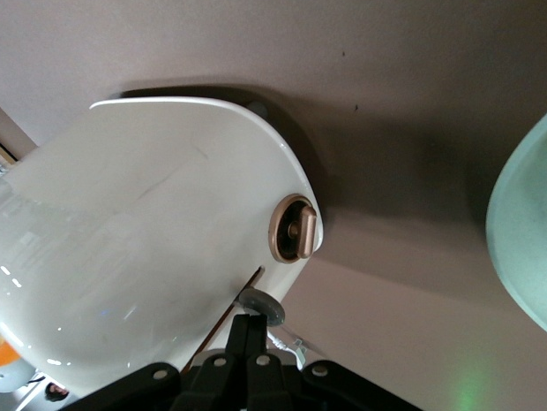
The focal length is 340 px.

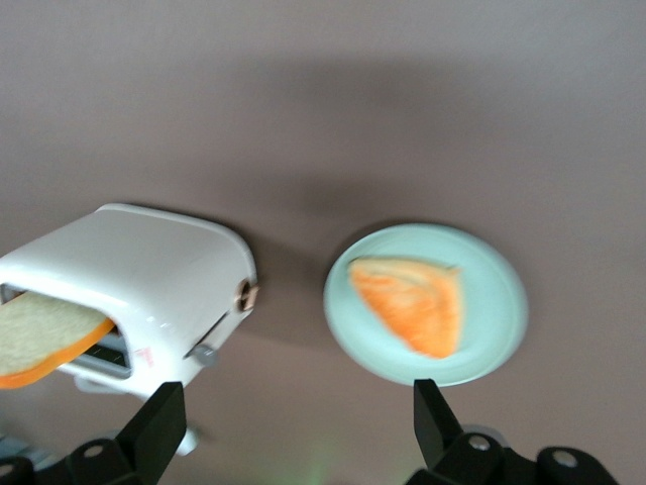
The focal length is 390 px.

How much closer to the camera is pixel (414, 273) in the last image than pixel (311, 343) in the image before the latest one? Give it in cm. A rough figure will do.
10
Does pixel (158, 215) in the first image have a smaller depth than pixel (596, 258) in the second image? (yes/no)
yes
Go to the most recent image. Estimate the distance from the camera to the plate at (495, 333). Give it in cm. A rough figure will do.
40
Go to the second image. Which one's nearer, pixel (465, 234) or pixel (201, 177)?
pixel (465, 234)
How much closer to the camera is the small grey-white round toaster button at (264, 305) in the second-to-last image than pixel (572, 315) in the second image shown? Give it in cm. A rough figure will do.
23
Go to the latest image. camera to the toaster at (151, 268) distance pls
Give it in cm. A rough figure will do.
37
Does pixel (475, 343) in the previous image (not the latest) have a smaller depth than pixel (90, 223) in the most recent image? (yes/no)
yes
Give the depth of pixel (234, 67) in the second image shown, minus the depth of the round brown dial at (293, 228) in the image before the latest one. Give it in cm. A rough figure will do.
19
